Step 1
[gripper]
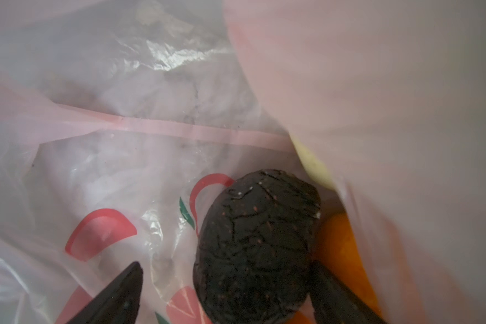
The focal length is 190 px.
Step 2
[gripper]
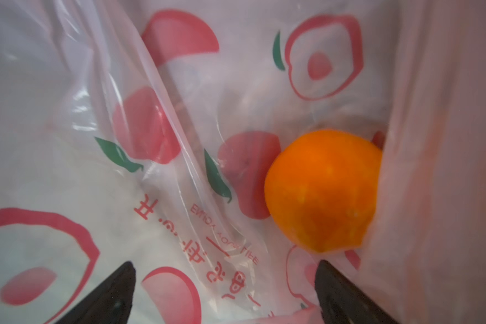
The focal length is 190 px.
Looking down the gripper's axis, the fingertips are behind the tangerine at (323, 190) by 1.9 centimetres.
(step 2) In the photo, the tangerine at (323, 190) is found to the right of the gripper.
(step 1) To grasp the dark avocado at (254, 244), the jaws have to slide right.
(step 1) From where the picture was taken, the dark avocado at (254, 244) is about 7.8 centimetres away.
